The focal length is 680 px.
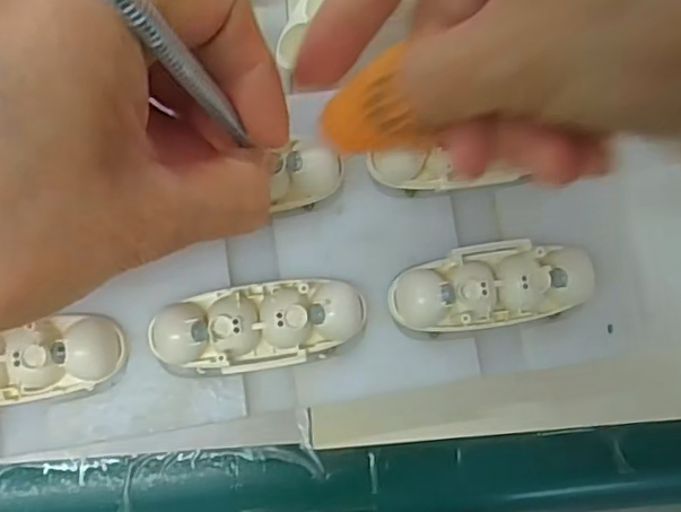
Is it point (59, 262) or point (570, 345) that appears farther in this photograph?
point (570, 345)

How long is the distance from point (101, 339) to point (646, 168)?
19.4 cm

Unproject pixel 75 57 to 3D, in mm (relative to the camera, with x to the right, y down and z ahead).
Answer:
(-48, -36, 123)

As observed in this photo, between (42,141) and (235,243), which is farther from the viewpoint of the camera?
(235,243)

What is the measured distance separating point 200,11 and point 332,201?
85 millimetres

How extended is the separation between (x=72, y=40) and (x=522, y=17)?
82 millimetres

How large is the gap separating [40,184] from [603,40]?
105 millimetres

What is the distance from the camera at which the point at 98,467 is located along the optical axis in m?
0.22

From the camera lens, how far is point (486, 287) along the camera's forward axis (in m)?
0.20

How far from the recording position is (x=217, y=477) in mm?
224

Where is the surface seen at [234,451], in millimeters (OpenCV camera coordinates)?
(-35, 65, 226)

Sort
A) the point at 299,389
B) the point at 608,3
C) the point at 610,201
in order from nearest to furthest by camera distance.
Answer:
1. the point at 608,3
2. the point at 299,389
3. the point at 610,201

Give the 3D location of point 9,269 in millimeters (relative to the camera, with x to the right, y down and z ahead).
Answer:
(-61, 2, 126)

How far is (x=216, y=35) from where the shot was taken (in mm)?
155

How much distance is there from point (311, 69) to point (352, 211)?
0.05 m

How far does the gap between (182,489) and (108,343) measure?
0.190 ft

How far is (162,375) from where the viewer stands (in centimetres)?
20.7

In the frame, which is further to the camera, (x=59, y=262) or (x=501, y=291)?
(x=501, y=291)

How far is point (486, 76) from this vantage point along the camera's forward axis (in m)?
0.14

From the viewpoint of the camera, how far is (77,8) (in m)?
0.12

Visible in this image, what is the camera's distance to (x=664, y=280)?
239mm

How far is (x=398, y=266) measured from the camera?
0.22 meters

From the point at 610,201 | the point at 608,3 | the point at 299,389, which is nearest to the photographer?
the point at 608,3
